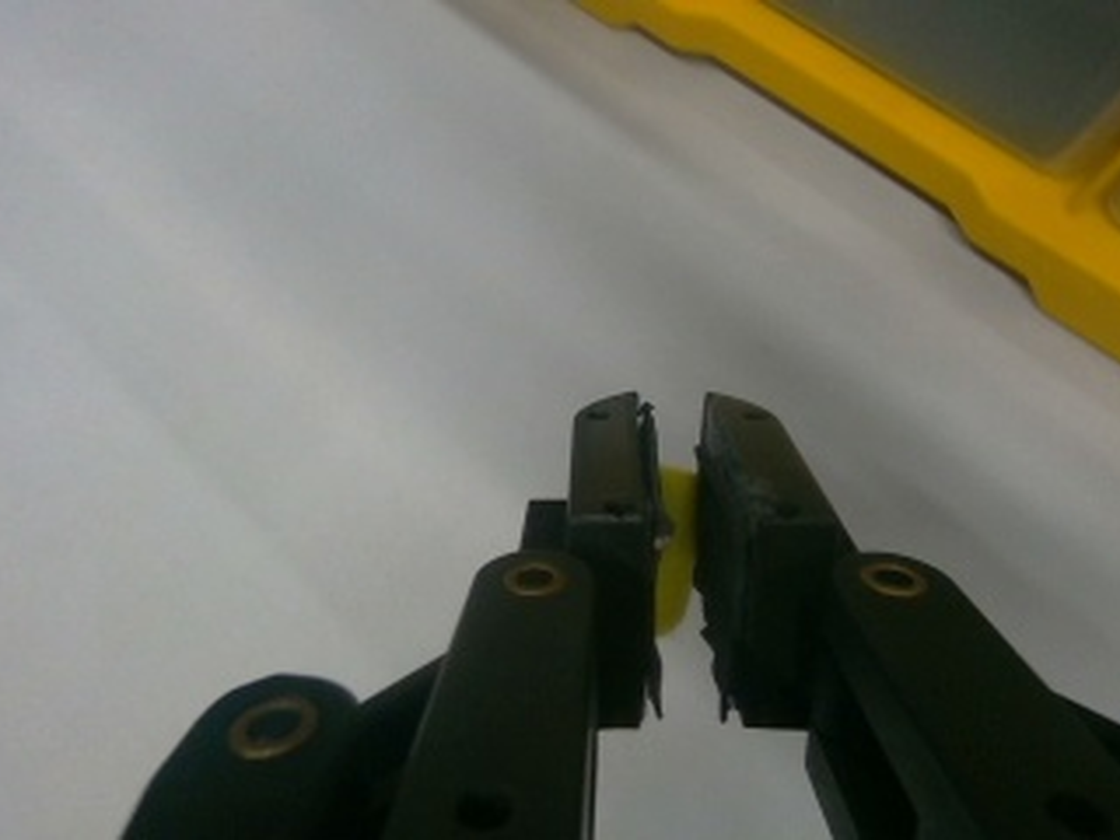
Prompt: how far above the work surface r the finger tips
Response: 3 inches

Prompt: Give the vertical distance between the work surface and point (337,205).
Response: 0 inches

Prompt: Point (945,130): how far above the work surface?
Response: 1 inch

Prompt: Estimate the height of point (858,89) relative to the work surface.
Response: 1 inch

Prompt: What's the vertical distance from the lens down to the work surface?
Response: 7 inches

